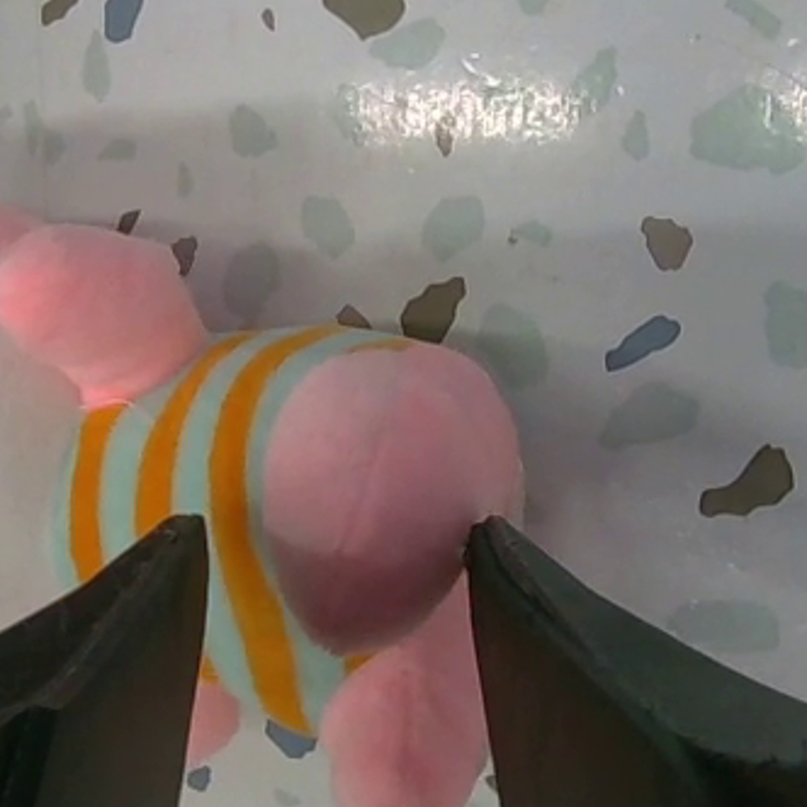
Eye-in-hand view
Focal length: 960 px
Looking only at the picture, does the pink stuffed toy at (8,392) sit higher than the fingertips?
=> Yes.
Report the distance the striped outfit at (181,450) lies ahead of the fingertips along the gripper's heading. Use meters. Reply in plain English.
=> About 0.020 meters along the axis.
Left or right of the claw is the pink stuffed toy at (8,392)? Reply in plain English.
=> That's left.
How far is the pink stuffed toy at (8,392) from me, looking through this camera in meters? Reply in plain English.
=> Approximately 0.177 meters.
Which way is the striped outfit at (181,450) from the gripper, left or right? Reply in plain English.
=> Hmm, left.
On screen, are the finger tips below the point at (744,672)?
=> No.
